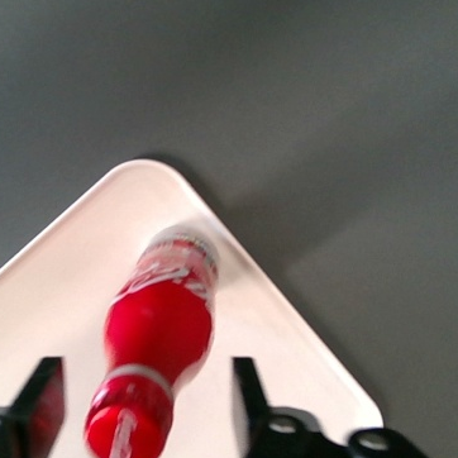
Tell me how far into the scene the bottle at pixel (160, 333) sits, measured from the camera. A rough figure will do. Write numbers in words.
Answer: seven inches
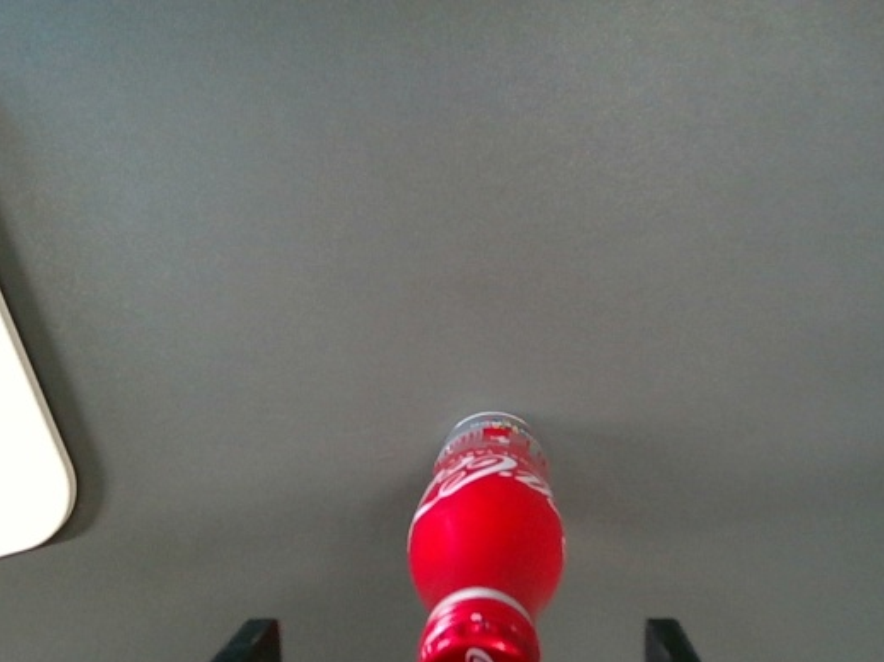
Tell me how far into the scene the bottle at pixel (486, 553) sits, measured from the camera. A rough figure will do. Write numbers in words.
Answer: seven inches
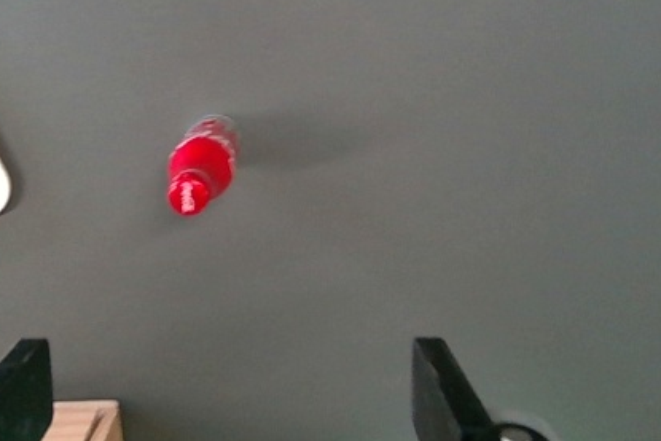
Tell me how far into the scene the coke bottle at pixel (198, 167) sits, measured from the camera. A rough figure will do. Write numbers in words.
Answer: seventeen inches
